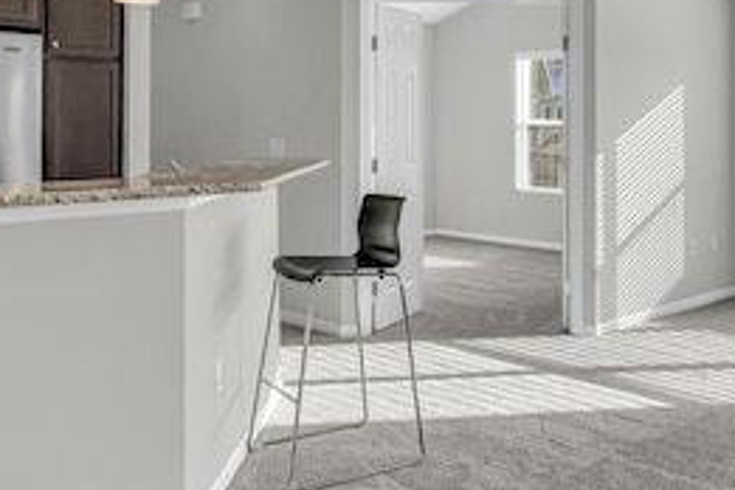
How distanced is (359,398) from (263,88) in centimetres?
244

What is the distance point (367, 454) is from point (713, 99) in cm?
403

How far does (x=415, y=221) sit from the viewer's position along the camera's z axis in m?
6.29

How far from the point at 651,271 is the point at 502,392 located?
6.46 feet

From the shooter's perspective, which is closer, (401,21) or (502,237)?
(401,21)

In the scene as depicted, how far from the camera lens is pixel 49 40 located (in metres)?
5.00

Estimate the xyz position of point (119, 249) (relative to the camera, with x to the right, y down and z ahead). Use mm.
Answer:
(-719, -3, 2775)

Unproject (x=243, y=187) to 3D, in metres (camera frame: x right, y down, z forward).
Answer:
(-0.39, -0.20, 2.93)

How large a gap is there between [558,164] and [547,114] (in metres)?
0.55

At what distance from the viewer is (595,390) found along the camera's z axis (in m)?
4.56

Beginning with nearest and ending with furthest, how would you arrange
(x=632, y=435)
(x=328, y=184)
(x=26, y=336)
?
1. (x=26, y=336)
2. (x=632, y=435)
3. (x=328, y=184)

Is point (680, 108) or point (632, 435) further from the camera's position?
point (680, 108)

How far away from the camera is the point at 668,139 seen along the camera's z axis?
5.96 metres

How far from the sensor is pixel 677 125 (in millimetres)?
5999

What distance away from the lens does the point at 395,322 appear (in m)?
6.06

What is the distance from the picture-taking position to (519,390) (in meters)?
4.59

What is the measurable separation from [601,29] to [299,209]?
7.34 feet

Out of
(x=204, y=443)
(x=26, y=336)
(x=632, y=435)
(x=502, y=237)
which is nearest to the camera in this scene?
(x=26, y=336)

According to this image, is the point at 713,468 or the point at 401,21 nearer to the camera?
the point at 713,468

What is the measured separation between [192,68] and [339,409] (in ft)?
10.9

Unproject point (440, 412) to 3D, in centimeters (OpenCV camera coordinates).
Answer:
(35, 75, 428)

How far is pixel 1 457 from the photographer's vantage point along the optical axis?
2641 mm

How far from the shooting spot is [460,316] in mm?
6248
